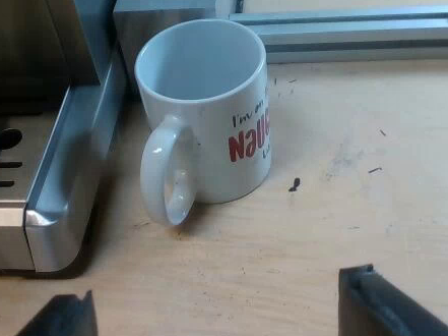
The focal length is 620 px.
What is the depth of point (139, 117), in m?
0.492
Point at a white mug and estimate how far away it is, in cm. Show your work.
Position in the image: (201, 74)
Edge pixels: (198, 21), (207, 202)
Apparent size = √((207 − 198)² + (202 − 21)²) = 181 px
Real size ≈ 11.9 cm
Distance from the camera = focal length × real size / apparent size = 620 × 11.9 / 181 = 40.8 cm
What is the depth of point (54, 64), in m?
0.438
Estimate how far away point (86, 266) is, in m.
0.407
